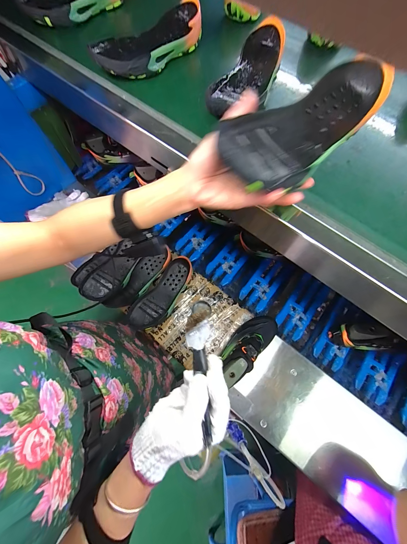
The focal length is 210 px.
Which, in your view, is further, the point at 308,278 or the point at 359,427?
the point at 359,427

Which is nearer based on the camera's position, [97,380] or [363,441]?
[97,380]

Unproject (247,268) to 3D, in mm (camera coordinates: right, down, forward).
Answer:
(191, -15, 928)

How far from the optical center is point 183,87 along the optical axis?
0.496m

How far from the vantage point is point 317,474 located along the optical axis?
1.801 ft

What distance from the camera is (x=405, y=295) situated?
288mm

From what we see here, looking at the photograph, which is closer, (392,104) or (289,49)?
(392,104)

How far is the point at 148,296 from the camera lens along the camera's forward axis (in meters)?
0.642

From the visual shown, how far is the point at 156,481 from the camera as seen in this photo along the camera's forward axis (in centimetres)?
25.6

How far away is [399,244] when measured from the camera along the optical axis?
322mm

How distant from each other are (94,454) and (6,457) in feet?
0.615

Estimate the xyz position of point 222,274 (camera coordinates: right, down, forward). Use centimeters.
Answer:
(6.3, 0.8, 72.8)

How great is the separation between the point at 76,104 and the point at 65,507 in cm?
64.9

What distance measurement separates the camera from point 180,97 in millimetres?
503

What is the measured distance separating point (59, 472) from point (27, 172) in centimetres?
83.5

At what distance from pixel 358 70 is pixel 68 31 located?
0.607 meters

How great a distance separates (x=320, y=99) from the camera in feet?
0.904

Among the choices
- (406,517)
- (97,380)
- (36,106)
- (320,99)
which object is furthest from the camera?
(36,106)

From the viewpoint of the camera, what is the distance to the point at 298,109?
0.264 m

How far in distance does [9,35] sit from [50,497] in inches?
32.88

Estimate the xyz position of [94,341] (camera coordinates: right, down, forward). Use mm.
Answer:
(-209, 134, 411)

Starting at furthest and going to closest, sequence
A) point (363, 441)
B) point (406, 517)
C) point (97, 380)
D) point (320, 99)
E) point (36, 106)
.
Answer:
point (363, 441) > point (36, 106) > point (406, 517) > point (97, 380) > point (320, 99)

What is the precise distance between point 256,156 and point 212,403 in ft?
0.980
